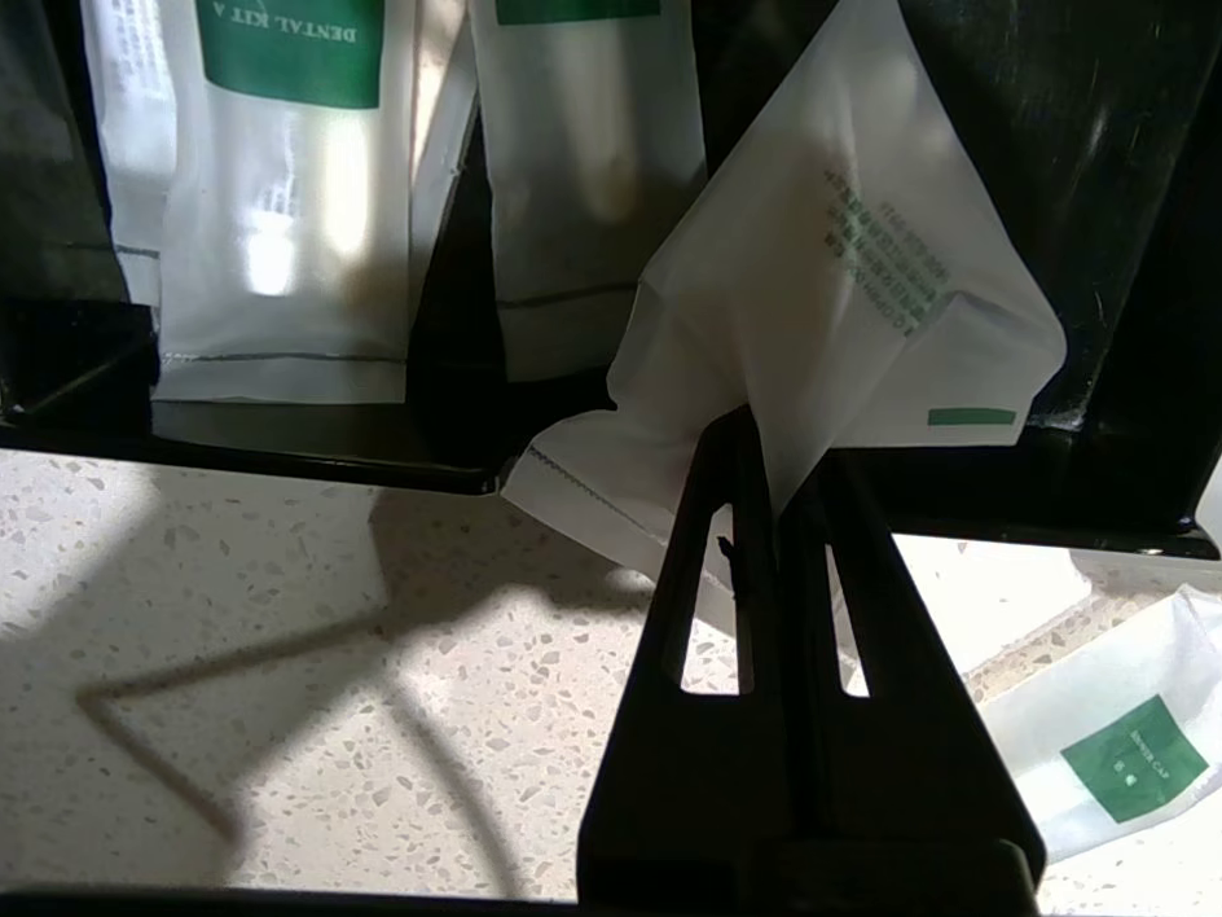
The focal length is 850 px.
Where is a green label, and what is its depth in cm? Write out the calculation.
Position in the image: (1133, 762)
Edges: (1092, 793), (1180, 731)
Span in pixels = √((1180 − 1092)² + (793 − 731)²) = 108 px
Physical span ≈ 2.7 cm
Depth = focal length × physical span ÷ span in pixels = 850 × 2.7 ÷ 108 = 21.2 cm
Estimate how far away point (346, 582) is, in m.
0.211
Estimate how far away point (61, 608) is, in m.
0.211
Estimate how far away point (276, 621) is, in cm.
21.6
